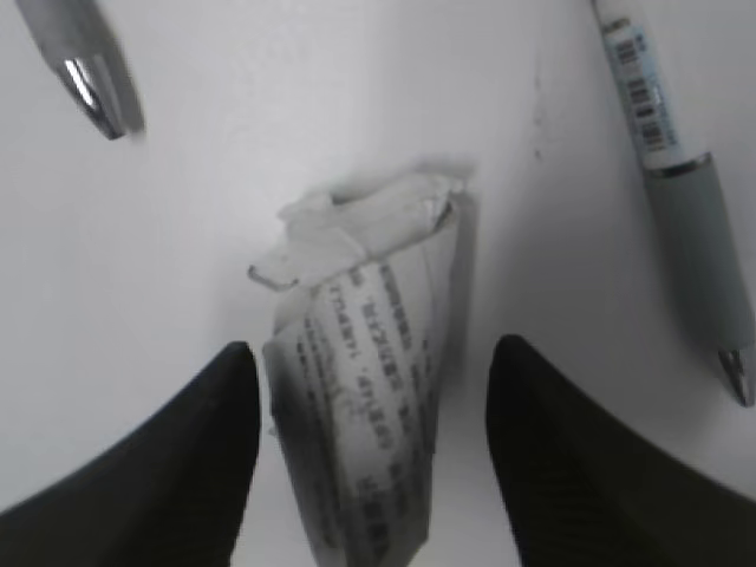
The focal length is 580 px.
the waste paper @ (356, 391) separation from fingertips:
3 cm.
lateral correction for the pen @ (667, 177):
Right.
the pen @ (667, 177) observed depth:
11 cm.
